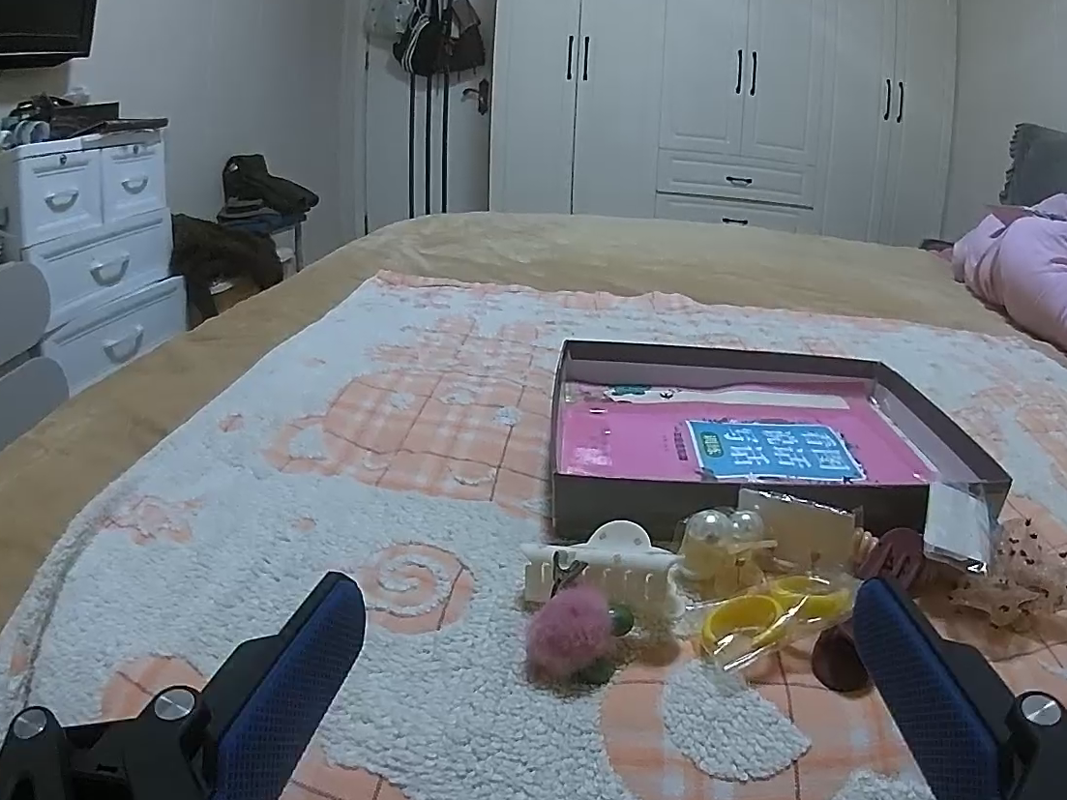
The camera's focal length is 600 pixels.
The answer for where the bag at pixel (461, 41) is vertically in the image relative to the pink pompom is up.
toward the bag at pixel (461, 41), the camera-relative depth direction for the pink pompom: farther
